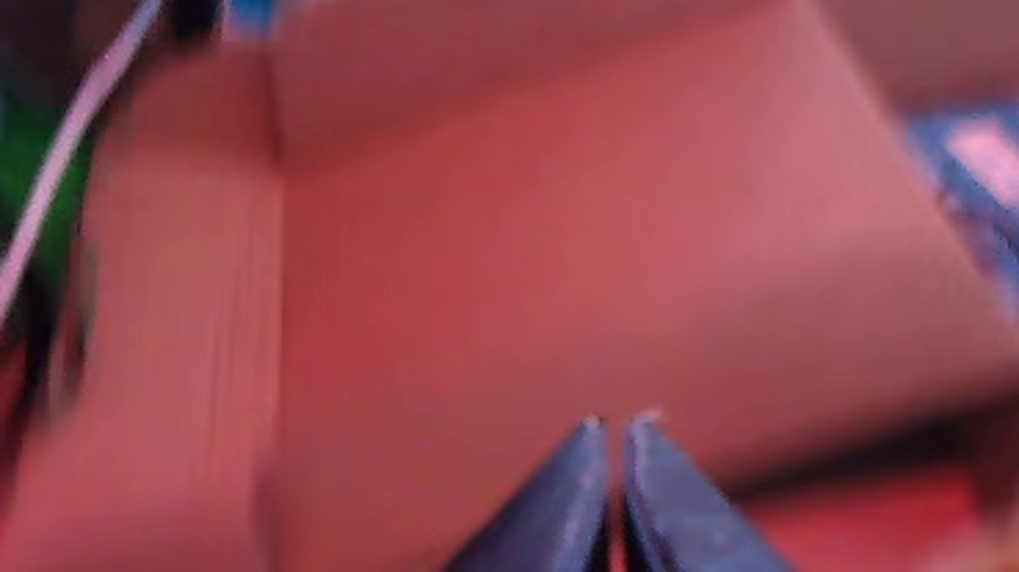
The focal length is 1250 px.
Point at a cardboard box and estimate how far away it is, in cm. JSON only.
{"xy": [556, 175], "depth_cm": 40.6}
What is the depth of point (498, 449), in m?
0.294
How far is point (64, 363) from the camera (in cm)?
35.2
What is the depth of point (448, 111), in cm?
46.0
